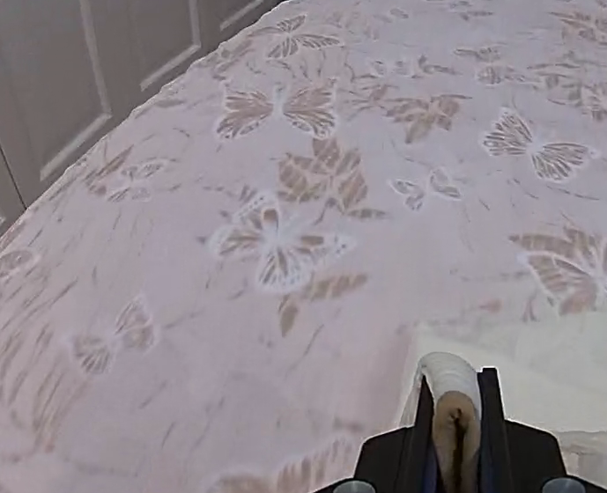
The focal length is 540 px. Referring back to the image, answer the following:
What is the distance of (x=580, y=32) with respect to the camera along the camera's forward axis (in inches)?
31.26

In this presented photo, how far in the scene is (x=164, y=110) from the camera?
613 mm

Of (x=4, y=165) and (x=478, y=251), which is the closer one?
(x=478, y=251)

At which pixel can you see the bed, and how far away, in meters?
[459,134], 0.566 meters

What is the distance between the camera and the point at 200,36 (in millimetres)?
1558

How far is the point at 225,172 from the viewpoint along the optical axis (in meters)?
0.525

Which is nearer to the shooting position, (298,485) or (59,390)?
(298,485)

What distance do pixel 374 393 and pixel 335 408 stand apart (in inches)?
1.16

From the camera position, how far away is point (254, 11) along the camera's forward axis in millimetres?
1777

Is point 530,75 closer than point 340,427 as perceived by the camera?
No

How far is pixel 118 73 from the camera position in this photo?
1298mm

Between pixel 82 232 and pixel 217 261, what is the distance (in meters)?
0.142

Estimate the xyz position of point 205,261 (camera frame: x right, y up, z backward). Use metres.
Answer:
(-0.081, -0.012, -0.443)

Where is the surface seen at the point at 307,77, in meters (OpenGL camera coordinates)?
(-0.001, 0.209, -0.657)

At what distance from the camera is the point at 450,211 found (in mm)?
480

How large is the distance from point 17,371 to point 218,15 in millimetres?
1483

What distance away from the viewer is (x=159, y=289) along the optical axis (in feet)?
1.394

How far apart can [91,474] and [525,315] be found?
1.109 feet
